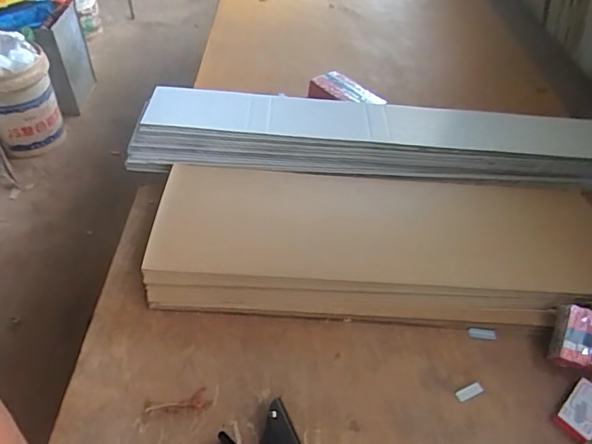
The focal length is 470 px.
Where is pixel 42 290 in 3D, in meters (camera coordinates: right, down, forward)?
(-0.794, 0.216, 1.468)

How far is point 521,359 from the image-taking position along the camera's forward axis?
0.587 meters

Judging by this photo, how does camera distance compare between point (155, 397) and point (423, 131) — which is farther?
point (423, 131)

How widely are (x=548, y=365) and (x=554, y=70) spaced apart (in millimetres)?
881

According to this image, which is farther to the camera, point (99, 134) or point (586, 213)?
point (99, 134)

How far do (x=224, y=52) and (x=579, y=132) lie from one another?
2.429 feet

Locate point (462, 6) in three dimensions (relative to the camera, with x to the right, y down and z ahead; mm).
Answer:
(487, -631, 1369)

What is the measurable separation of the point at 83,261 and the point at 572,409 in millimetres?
1384

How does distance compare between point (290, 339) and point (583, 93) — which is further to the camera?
point (583, 93)

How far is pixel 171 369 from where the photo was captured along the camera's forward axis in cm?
53.2

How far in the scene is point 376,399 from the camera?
21.14 inches

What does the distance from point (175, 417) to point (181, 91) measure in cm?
53.3

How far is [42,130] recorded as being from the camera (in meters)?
1.691

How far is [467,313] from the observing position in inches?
23.94

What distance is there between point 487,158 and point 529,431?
433 millimetres

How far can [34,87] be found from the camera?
162.2cm

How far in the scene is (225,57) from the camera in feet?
3.454

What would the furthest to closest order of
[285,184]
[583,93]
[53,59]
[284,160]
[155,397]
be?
1. [53,59]
2. [583,93]
3. [284,160]
4. [285,184]
5. [155,397]

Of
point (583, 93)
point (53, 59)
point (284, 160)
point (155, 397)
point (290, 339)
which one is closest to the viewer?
point (155, 397)

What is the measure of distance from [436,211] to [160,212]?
392 mm

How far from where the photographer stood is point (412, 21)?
1.290 meters

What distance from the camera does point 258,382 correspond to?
0.535m

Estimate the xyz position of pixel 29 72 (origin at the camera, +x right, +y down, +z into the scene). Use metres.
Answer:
(-0.867, -0.486, 1.524)
